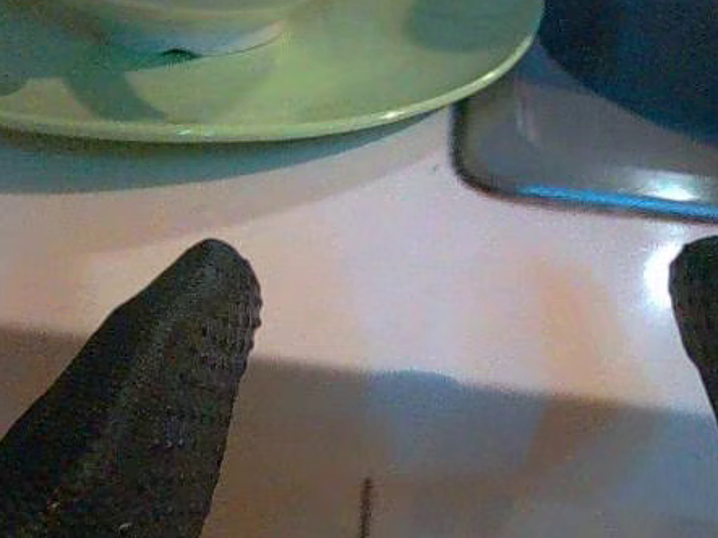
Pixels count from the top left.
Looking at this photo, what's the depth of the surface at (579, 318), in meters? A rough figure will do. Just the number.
0.15

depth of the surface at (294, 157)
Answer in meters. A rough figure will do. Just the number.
0.19

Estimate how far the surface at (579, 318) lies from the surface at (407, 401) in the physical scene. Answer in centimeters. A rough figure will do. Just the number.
4

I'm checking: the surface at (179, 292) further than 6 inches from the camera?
No.

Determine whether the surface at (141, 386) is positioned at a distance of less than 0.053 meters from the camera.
No.

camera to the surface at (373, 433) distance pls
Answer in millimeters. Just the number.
147

